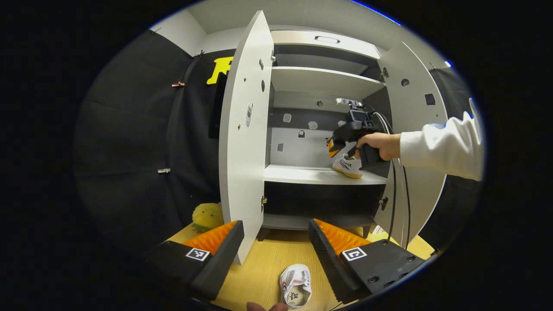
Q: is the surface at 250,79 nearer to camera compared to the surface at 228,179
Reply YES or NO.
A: NO
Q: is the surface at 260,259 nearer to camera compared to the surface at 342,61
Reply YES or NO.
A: YES
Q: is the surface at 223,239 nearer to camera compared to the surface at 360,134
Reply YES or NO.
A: YES
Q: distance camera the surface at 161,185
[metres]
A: 0.683
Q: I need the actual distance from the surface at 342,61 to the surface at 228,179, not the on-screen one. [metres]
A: 0.751
